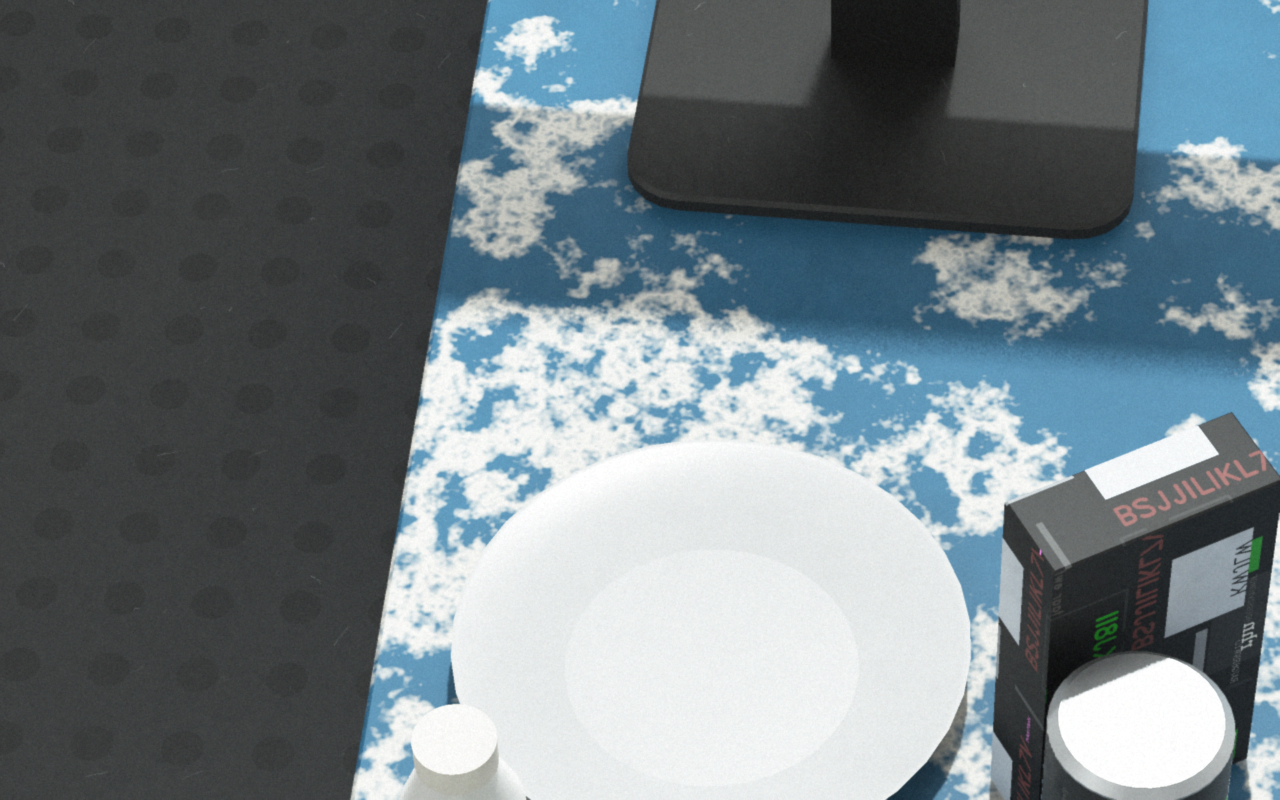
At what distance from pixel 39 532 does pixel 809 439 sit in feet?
3.004

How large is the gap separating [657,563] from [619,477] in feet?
0.128

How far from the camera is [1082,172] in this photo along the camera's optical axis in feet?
5.758

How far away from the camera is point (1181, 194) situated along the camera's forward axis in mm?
1758

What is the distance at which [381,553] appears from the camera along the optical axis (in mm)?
2459

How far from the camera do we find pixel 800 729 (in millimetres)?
1577

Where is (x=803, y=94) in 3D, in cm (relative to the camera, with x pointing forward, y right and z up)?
(179.2, 7.2, 13.5)

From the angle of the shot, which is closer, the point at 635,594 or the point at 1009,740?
the point at 1009,740

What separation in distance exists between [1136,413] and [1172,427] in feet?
0.053

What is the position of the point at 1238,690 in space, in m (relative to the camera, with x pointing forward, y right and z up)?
(1.525, 0.224, -0.109)

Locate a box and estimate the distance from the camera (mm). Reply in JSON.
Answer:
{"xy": [1134, 580], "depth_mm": 1439}

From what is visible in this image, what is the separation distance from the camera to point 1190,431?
1.451 m

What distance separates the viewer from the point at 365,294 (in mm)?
2596

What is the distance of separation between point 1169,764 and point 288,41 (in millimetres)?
1443

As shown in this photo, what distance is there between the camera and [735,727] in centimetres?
157.9

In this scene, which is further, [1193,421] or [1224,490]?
[1193,421]

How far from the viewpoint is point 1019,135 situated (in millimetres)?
1771
